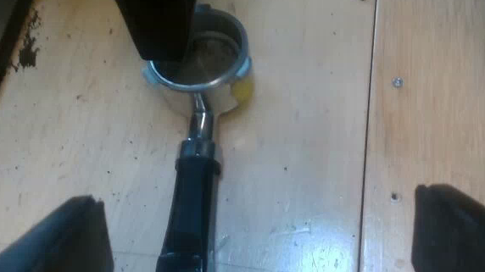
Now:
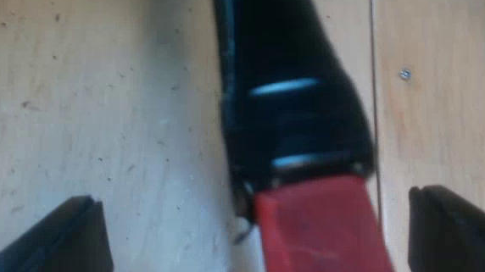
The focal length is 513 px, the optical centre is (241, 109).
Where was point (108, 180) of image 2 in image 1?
[135, 158]
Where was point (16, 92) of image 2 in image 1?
[72, 88]
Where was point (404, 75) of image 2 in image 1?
[397, 83]
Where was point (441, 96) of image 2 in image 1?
[431, 102]
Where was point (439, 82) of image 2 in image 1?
[430, 91]
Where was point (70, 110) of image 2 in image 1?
[112, 103]
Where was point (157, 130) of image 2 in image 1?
[178, 121]
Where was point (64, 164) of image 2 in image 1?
[102, 145]
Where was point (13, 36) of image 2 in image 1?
[76, 45]
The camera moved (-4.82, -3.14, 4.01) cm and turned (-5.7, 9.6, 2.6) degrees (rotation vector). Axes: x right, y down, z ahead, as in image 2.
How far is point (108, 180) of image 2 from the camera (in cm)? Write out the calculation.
Same point in image 1: (135, 158)
Lens distortion: small
Corrected for the turn = (135, 158) rotated by (5.7, -9.6, -2.6) degrees = (43, 115)
Disparity in x = 43 - 108 = -65 px
Pixels from centre = 43 - 241 = -198 px
Depth = (focal length · move right - pixels from centre · move ahead) / disparity = (513 · (-4.82) - (-198) · 4.01) / (-65) = (-2472.66 - (-793.98)) / (-65) = -1678.68 / (-65) = 25.8 cm
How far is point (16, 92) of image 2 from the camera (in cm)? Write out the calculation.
Same point in image 1: (72, 88)
Lens distortion: small
Corrected for the turn = (72, 88) rotated by (5.7, -9.6, -2.6) degrees = (-34, 43)
Disparity in x = -34 - 16 = -50 px
Pixels from centre = -34 - 241 = -275 px
Depth = (focal length · move right - pixels from centre · move ahead) / disparity = (513 · (-4.82) - (-275) · 4.01) / (-50) = (-2472.66 - (-1102.75)) / (-50) = -1369.91 / (-50) = 27.4 cm
